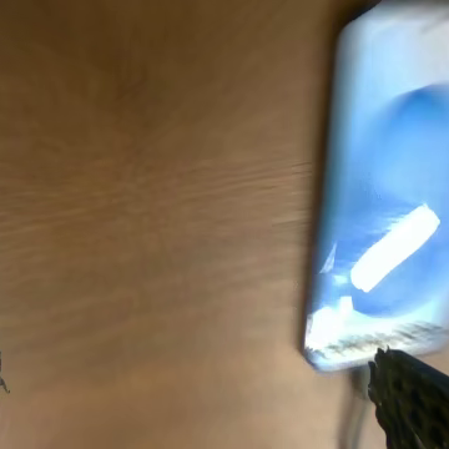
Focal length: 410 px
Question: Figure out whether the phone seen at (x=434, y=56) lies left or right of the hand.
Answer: right

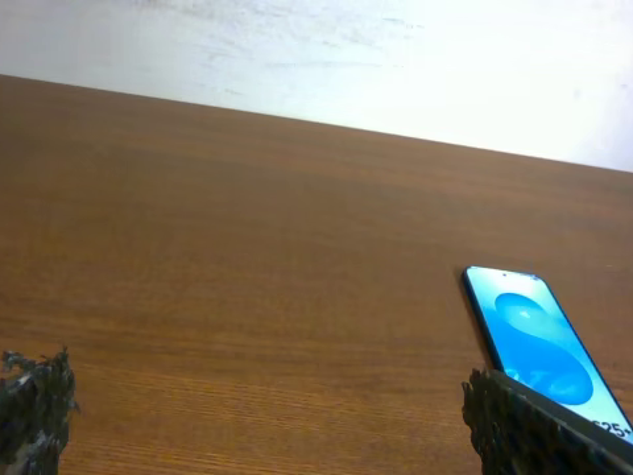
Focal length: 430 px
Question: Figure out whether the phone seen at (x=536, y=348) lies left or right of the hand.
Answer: right

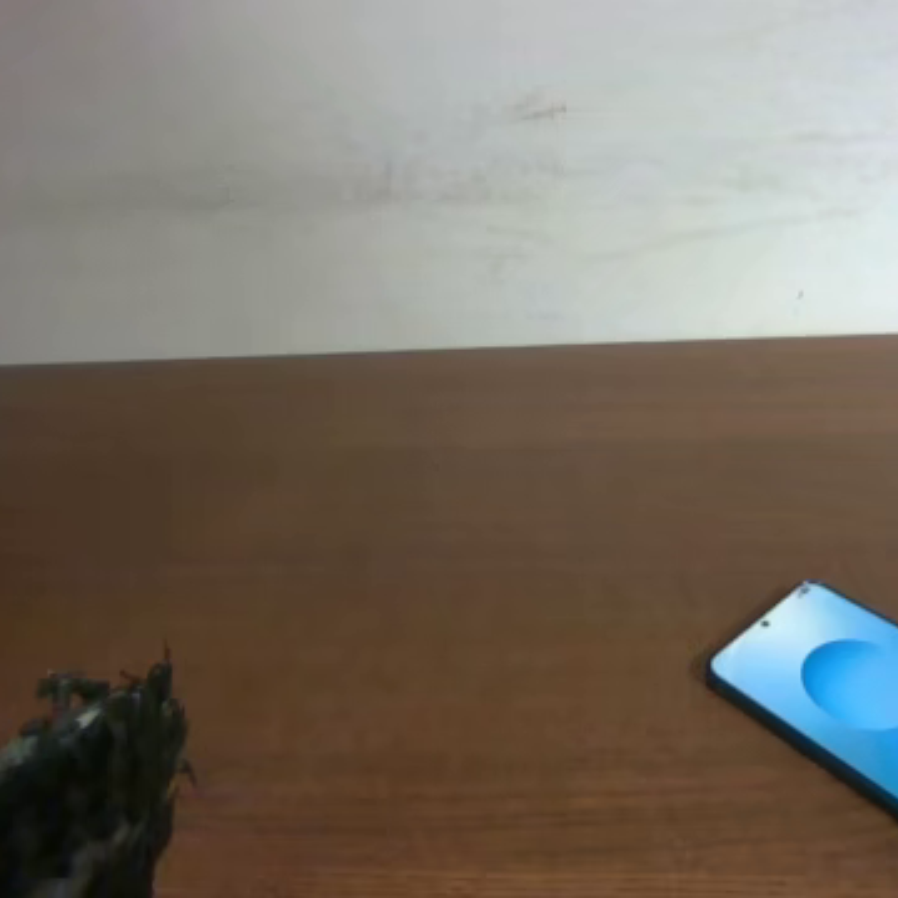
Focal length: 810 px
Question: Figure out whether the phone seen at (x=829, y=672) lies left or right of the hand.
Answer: right

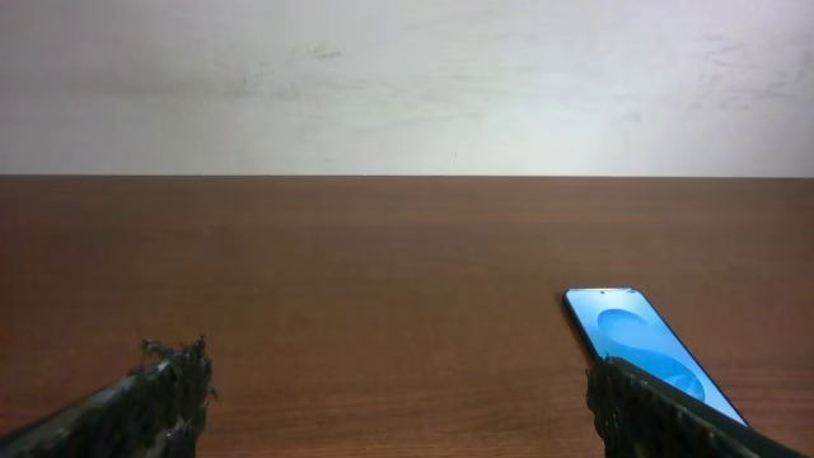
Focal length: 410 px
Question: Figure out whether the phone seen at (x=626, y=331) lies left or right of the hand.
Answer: right

